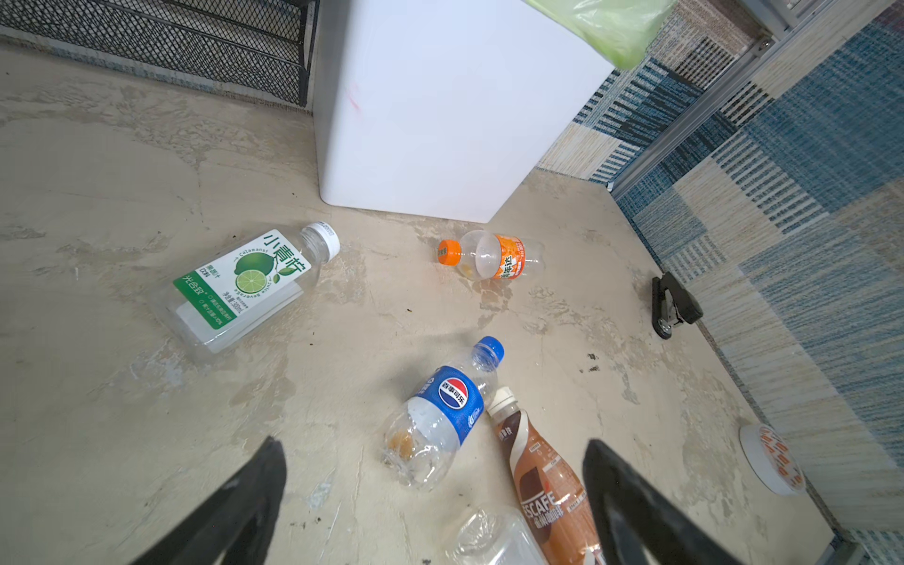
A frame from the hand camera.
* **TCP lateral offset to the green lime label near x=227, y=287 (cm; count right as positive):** -16.7
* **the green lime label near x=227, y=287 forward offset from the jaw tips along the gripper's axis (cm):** 16.8
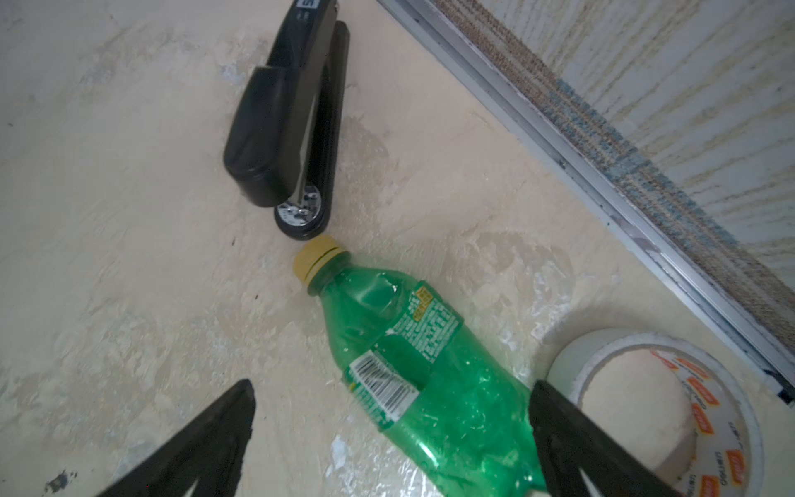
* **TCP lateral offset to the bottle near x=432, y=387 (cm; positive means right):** +2.1
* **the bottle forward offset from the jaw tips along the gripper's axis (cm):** 3.3
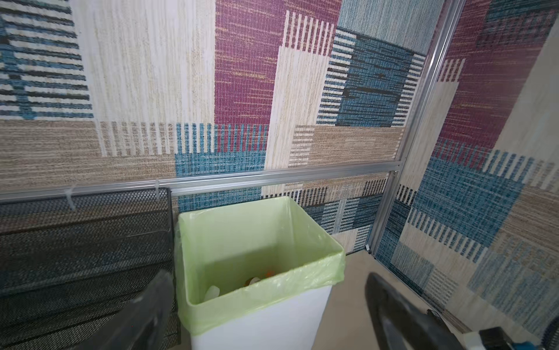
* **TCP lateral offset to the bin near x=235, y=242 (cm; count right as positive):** -8.1
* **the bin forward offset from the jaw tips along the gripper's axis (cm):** 31.4
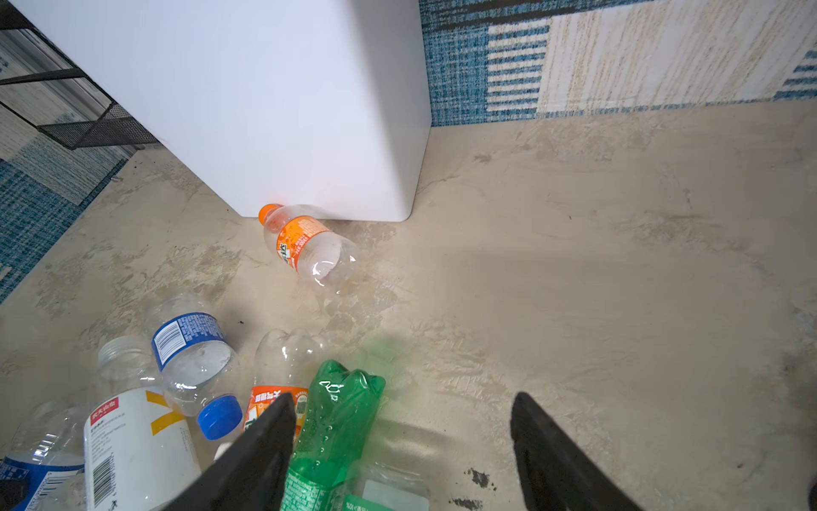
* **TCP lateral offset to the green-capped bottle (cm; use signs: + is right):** -4.2
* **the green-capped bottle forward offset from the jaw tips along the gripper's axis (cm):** 8.4
